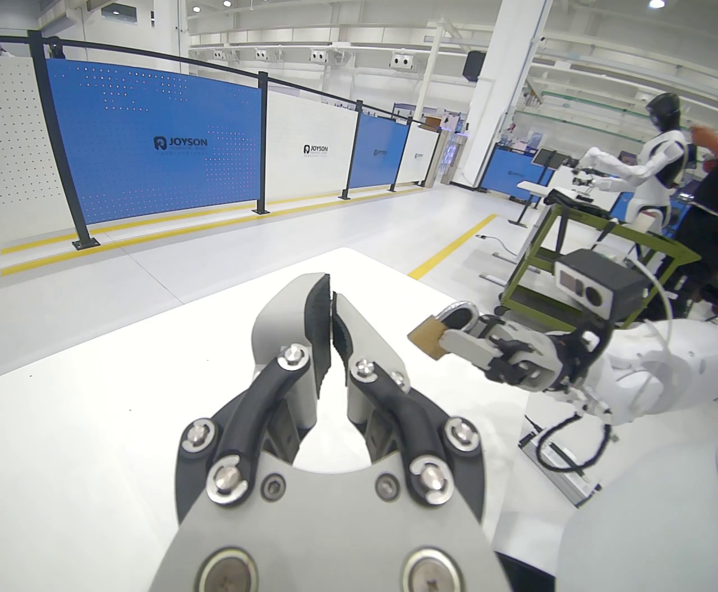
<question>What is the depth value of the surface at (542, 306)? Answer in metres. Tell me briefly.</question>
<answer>1.98 m or so.</answer>
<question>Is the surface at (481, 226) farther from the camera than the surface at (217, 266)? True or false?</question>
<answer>true</answer>
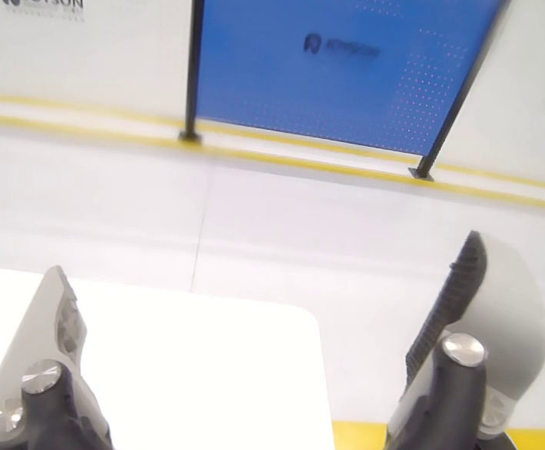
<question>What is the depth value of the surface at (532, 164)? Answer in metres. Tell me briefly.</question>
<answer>2.35 m or so.</answer>
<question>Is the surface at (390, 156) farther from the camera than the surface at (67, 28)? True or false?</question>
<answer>true</answer>
